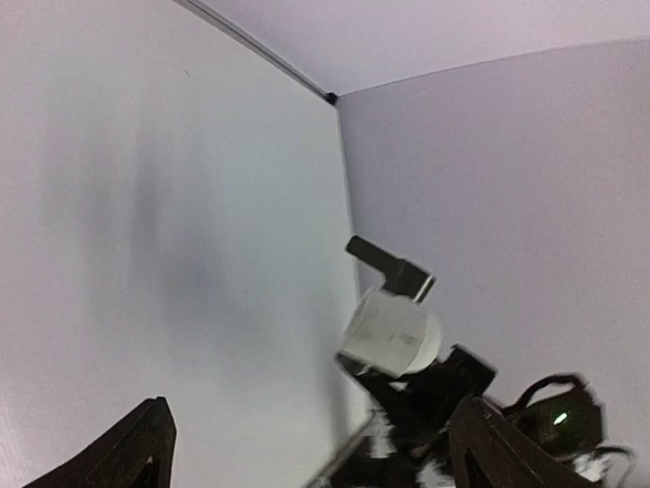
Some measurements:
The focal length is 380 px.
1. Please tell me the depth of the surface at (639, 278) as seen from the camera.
0.568 meters
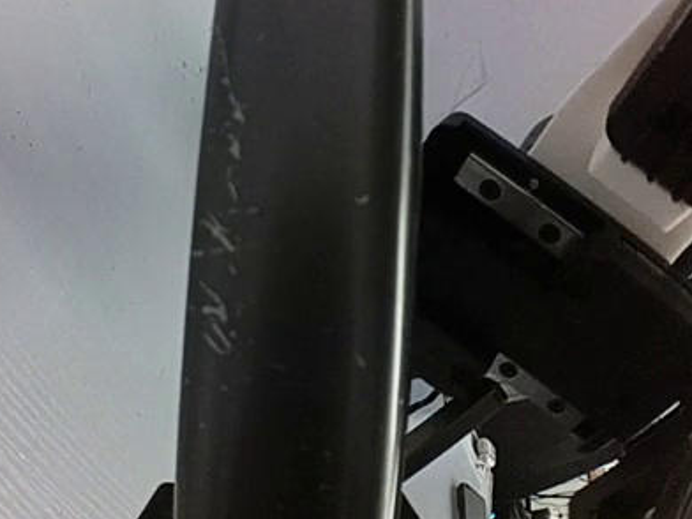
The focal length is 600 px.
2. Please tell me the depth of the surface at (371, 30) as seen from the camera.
0.066 meters
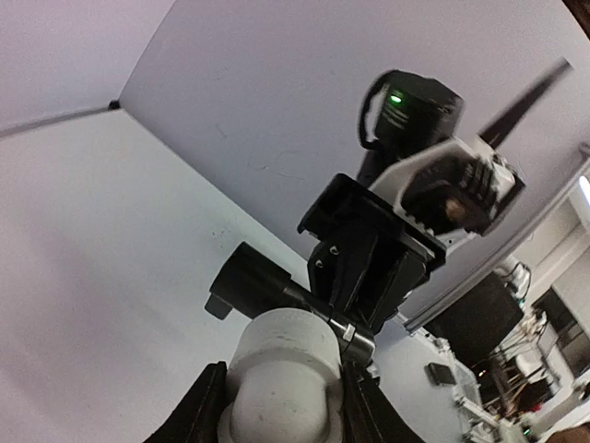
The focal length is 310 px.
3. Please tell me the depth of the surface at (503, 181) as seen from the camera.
0.132 meters
